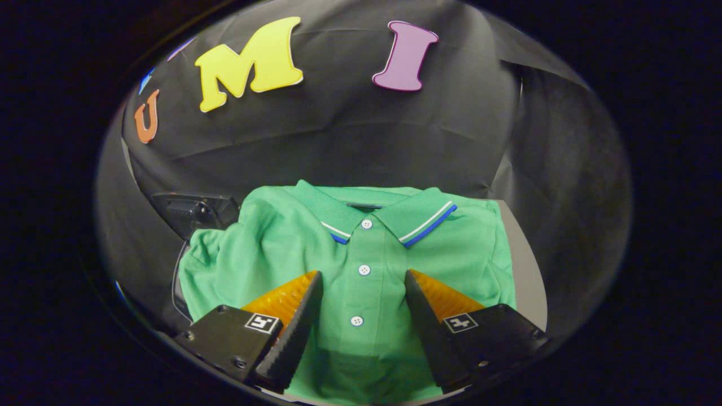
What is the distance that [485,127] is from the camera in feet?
1.292

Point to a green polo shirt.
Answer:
(361,254)

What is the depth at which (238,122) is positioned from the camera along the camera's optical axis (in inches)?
15.52

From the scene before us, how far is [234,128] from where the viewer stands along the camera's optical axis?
1.342ft

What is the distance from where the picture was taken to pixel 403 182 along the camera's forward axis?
2.059 ft

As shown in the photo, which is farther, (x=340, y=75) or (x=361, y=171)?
(x=361, y=171)

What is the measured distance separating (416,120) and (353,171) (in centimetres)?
27.7

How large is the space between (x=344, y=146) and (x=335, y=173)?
0.115 meters

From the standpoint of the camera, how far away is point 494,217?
0.144 meters

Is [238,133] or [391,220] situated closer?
[391,220]

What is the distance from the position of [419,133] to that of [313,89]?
0.339 m

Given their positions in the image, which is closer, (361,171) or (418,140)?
(418,140)

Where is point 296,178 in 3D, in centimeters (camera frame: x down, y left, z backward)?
(-10.5, 24.4, -59.9)

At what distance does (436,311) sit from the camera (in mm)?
75

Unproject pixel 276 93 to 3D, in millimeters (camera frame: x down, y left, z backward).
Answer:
(-347, 244, -357)

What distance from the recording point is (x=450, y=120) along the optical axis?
1.409 feet

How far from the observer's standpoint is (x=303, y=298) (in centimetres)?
9.0

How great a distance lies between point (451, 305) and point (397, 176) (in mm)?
564
